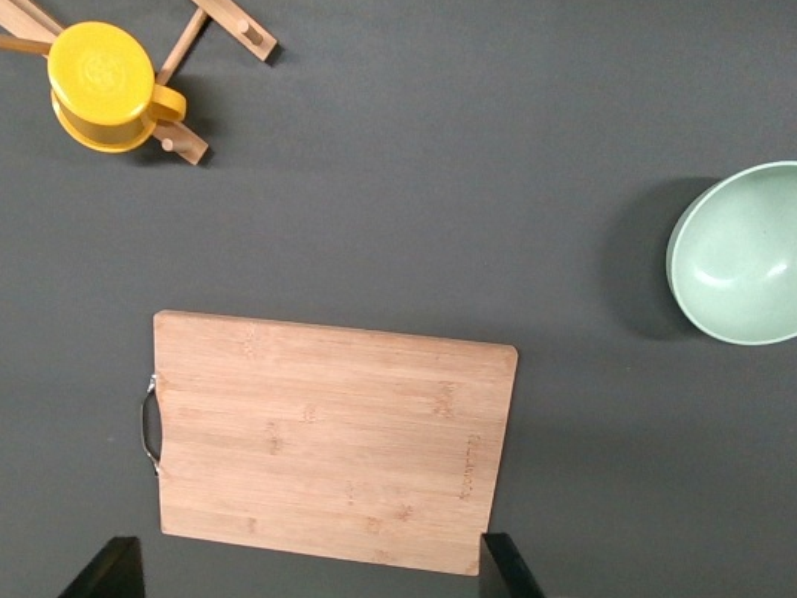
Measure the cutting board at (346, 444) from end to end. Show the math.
Physical size ≈ 32.4 cm
Opposite edges: (163, 425), (498, 461)
Size in the image = √((498 − 163)² + (461 − 425)²) = 337 px
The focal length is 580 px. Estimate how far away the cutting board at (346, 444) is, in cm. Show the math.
Depth = focal length × physical size ÷ size in the image = 580 × 32.4 ÷ 337 = 55.8 cm
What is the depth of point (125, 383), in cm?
56.5
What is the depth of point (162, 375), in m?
0.55
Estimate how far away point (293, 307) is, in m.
0.52
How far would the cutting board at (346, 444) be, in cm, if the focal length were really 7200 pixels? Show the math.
Depth = focal length × physical size ÷ size in the image = 7200 × 32.4 ÷ 337 = 692.2 cm
